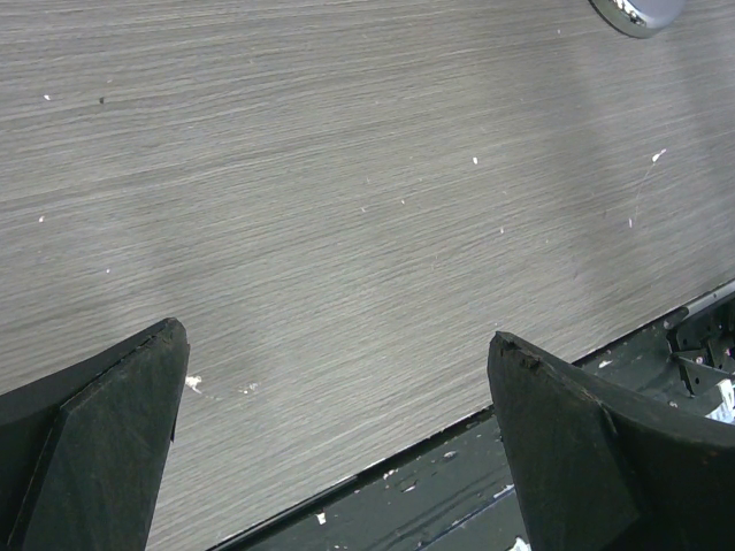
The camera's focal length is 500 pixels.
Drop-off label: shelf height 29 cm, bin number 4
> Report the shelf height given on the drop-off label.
29 cm
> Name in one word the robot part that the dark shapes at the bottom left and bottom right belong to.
gripper
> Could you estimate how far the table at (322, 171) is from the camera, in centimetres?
35.6 cm
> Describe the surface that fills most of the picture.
grey, wood-grain surface
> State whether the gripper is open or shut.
open
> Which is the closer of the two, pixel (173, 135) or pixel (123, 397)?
Pixel (123, 397)
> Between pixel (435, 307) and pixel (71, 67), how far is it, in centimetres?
29.1 cm
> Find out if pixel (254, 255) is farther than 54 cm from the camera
No
